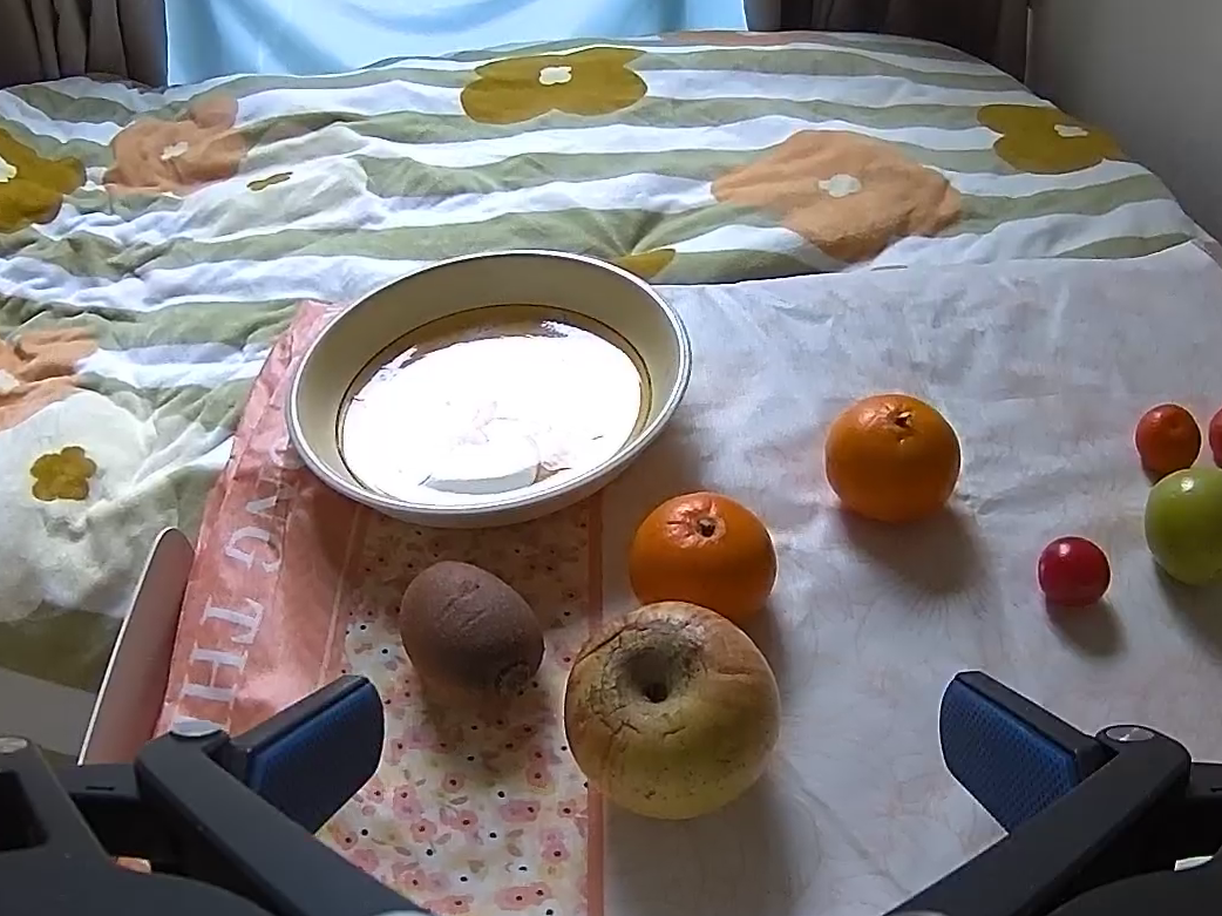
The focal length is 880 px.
(1) Looking from the camera, should the label 'the kiwi is on the right of the yellow apple' be rejected?
[A] yes [B] no
Solution: A
(2) Cropping steadily from the left border, which object starts losing pixels first: the yellow apple or the kiwi?
[A] the kiwi [B] the yellow apple
Solution: A
